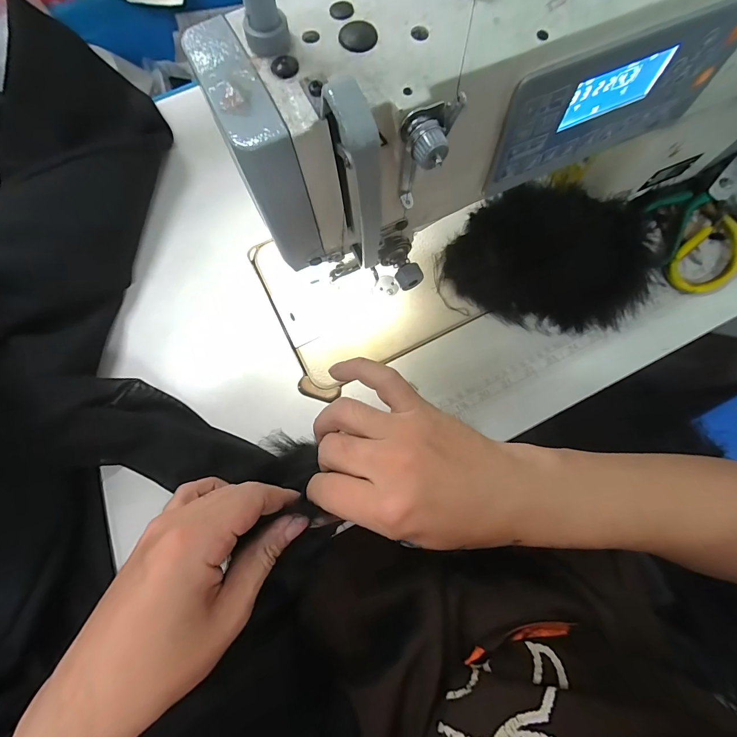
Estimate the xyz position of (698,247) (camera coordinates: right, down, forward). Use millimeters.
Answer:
(346, -128, 371)

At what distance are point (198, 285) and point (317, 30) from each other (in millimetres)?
279

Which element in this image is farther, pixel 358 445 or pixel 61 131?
pixel 61 131

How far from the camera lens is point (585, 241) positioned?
34.1 centimetres

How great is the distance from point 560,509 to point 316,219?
0.214 metres

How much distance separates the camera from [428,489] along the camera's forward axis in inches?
7.68

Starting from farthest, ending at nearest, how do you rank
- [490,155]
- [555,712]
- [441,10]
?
[555,712] → [490,155] → [441,10]

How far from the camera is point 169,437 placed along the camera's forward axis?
1.056ft

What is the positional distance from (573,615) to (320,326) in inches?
15.85

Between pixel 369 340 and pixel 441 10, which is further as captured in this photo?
pixel 369 340

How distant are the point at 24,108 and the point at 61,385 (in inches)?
10.91

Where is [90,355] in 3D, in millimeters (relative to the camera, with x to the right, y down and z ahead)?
(-265, -13, 340)

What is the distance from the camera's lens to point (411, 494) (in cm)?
19.4

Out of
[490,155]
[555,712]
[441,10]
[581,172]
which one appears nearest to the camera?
[441,10]

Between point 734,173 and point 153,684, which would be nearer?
point 153,684

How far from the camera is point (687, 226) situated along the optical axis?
1.207 ft

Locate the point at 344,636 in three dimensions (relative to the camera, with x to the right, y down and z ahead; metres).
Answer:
(-0.024, 0.266, 0.361)

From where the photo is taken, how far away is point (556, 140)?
204 millimetres

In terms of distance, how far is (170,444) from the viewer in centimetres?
32.1

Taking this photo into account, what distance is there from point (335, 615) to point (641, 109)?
0.478 metres

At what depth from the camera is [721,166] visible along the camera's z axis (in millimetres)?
377

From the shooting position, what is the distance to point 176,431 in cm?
32.4

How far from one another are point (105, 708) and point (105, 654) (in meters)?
0.020
